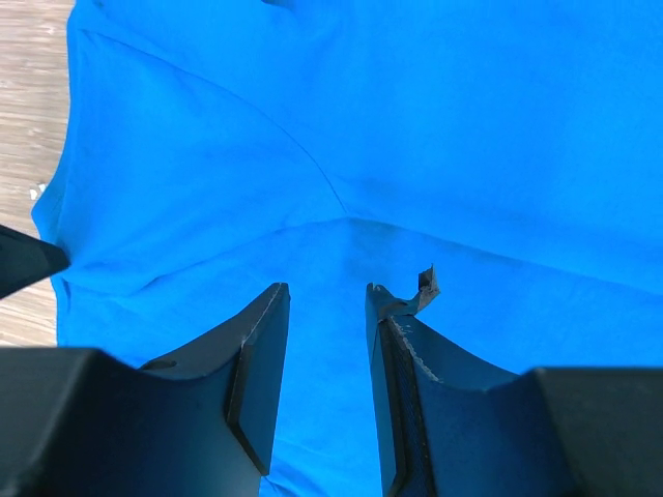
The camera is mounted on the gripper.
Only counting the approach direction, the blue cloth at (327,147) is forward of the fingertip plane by 11 centimeters.
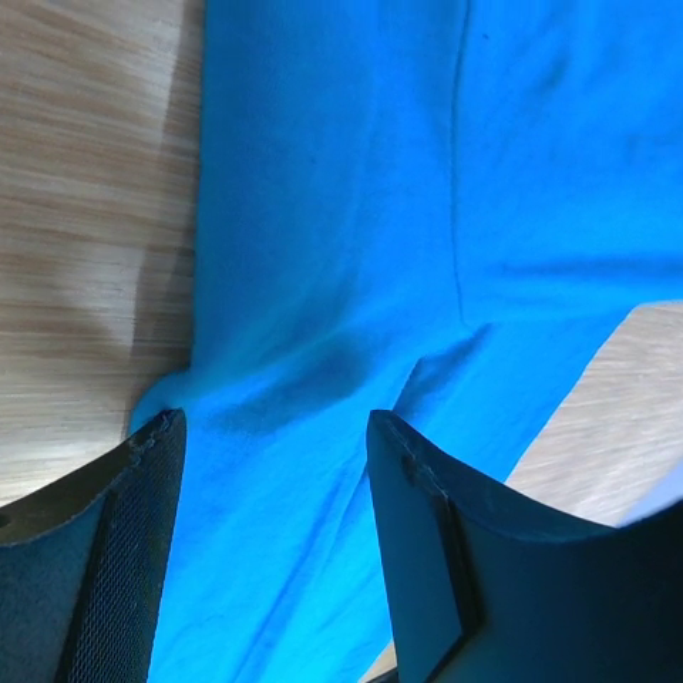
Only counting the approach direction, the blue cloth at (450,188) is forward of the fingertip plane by 4 centimeters.
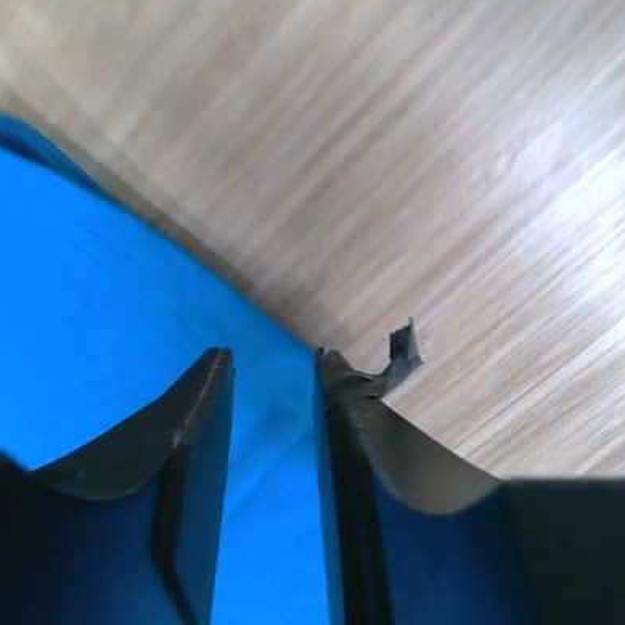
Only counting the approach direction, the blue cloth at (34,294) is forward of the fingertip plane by 5 centimeters.
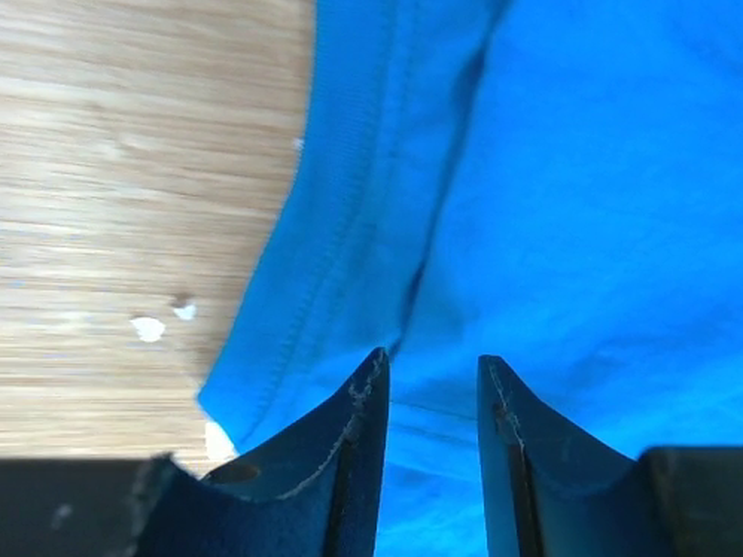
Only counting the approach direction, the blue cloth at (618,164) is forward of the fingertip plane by 4 centimeters.
